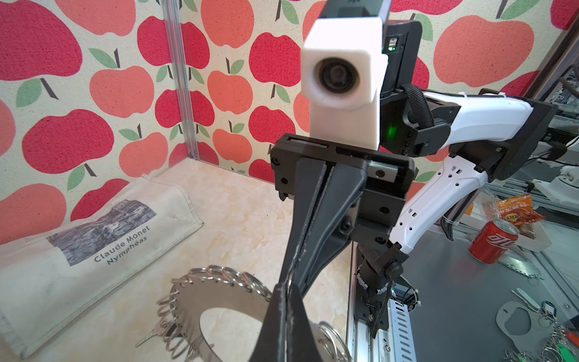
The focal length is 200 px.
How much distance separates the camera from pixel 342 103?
0.343 ft

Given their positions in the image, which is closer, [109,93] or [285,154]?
[285,154]

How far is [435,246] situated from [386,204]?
639mm

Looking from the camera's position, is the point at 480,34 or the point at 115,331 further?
the point at 480,34

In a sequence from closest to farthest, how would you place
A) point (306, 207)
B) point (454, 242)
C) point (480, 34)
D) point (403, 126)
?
point (306, 207)
point (403, 126)
point (480, 34)
point (454, 242)

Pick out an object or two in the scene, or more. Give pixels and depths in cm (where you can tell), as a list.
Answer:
- red can [493, 240]: 54.5 cm
- flat grey disc [219, 297]
- small silver key [150, 335]: 37.6 cm

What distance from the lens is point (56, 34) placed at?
1.490 feet

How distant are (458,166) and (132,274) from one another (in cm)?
69.7

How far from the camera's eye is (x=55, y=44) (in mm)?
457

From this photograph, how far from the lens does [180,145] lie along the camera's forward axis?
0.874 meters

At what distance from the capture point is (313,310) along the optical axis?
43.8cm

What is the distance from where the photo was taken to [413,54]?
0.598ft

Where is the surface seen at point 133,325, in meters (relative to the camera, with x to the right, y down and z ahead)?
(-0.287, 0.263, 0.384)

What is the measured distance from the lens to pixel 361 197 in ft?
0.452

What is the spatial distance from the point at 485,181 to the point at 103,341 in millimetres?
729

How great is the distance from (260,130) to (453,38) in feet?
1.946

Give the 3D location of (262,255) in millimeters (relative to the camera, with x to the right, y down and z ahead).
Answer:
(-59, 192, 530)

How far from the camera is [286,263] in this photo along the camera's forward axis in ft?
0.348
